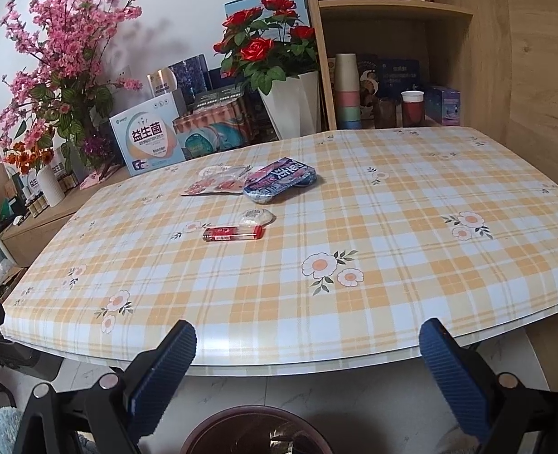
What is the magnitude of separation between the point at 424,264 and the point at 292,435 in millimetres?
425

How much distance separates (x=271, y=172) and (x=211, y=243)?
16.7cm

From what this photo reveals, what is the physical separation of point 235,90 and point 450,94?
2.189ft

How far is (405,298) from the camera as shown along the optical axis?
0.778ft

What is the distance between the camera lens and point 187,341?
0.335 ft

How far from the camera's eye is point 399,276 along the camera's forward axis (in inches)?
10.33

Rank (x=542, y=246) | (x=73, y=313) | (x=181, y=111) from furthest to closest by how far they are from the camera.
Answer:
(x=181, y=111) → (x=73, y=313) → (x=542, y=246)

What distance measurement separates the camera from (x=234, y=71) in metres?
0.625

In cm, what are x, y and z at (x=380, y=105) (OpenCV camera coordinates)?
(27.7, -35.1, 70.4)

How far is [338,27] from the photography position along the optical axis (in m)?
0.788

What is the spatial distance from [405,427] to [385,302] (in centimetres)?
50.6

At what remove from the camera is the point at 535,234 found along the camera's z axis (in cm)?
25.2

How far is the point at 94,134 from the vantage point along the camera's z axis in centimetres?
100.5

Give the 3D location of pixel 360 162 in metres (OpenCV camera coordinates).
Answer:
(0.151, -0.124, 0.505)

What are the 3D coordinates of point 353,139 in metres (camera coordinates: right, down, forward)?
(0.172, -0.209, 0.624)

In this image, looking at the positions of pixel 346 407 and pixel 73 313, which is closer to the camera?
pixel 73 313

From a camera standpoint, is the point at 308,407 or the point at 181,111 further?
the point at 181,111

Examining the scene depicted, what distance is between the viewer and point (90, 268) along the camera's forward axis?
0.409 meters

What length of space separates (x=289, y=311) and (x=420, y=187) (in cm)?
28.9

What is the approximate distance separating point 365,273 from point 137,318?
266mm

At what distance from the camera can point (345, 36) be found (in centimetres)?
80.3

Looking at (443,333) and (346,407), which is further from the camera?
(346,407)

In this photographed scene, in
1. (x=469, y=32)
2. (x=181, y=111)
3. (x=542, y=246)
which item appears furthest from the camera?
(x=181, y=111)
